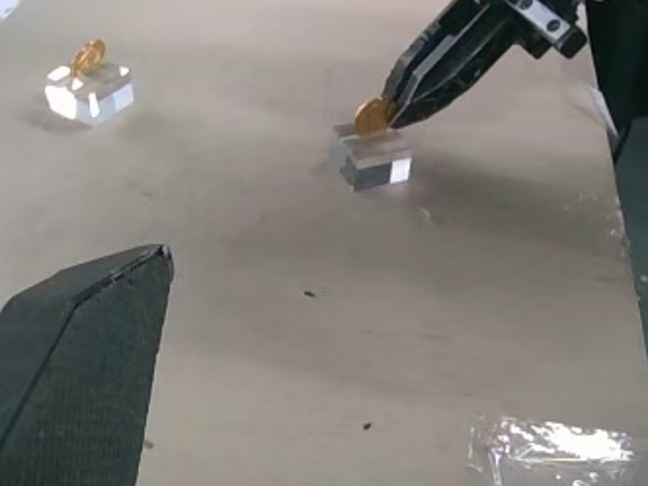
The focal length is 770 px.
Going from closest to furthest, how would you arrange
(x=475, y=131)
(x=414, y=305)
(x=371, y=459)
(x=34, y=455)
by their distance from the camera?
(x=34, y=455) → (x=371, y=459) → (x=414, y=305) → (x=475, y=131)

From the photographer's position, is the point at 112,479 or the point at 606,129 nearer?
the point at 112,479

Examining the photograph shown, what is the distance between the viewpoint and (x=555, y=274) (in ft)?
1.047

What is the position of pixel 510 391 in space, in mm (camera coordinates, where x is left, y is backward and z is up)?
(-66, -271, -53)

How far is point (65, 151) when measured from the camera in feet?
1.182

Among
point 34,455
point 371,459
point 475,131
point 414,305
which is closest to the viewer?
point 34,455

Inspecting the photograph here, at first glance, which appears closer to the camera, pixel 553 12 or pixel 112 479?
pixel 112 479

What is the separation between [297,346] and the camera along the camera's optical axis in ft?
0.918

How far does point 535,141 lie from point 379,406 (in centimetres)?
19.1

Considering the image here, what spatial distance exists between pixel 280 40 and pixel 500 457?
11.35 inches

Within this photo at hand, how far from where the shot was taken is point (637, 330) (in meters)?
0.299

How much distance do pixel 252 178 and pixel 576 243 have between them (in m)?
0.149

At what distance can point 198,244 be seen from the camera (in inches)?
12.49

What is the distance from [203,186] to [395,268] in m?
0.095

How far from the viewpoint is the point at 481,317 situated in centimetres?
29.7

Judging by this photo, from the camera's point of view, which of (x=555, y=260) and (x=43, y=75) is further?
(x=43, y=75)

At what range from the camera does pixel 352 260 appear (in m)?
0.318

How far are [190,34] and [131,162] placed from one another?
0.415 feet

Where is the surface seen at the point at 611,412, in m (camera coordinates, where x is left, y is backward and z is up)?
(-0.102, -0.267, -0.060)

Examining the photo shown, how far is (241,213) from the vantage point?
334 mm

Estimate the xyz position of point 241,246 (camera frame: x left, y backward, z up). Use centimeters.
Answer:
(3.4, -31.9, -0.1)

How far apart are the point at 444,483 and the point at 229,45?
29.2 cm

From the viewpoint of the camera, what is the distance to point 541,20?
31.5 centimetres
